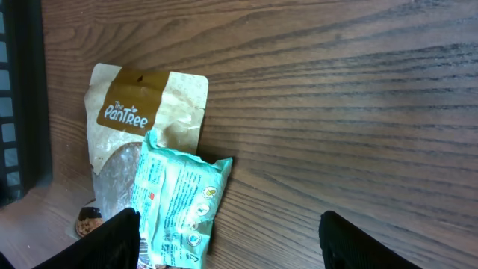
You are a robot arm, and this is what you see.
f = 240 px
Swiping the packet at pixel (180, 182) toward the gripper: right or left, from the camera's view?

right

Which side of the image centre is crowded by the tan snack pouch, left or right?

left

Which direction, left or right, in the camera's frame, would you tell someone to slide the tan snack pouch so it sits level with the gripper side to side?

right

